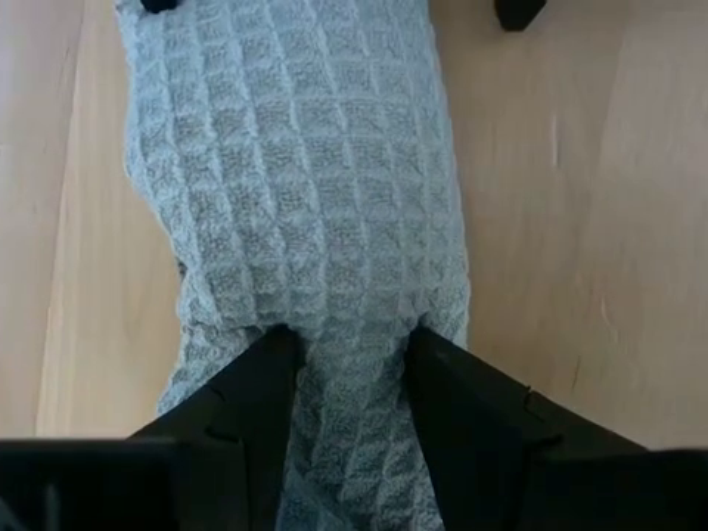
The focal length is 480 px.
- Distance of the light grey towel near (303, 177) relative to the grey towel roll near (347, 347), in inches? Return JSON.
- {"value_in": 1.3}
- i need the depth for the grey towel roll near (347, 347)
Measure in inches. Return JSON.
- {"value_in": 3.7}
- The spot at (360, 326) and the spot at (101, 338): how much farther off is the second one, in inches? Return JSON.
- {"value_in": 1.4}
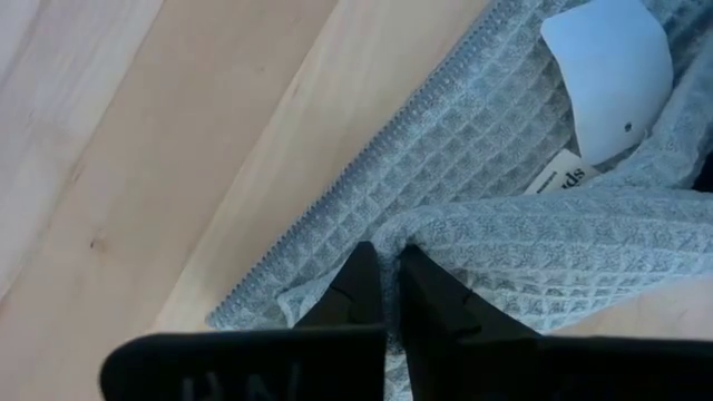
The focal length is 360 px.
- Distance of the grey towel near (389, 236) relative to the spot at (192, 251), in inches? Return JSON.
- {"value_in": 2.4}
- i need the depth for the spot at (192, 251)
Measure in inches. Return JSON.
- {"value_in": 4.4}
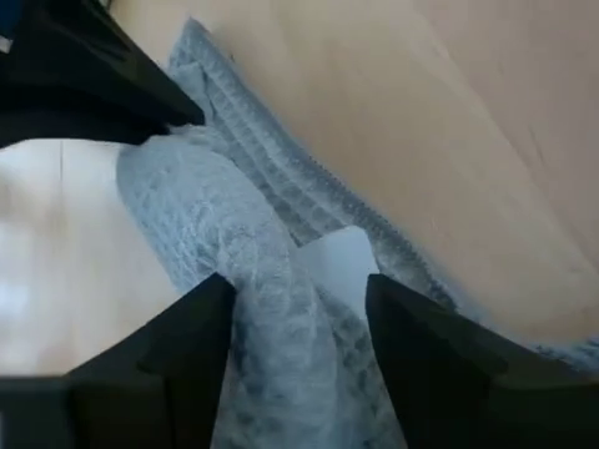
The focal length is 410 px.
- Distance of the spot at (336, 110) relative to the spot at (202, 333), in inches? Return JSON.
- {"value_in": 4.0}
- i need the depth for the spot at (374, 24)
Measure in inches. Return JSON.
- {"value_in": 5.7}
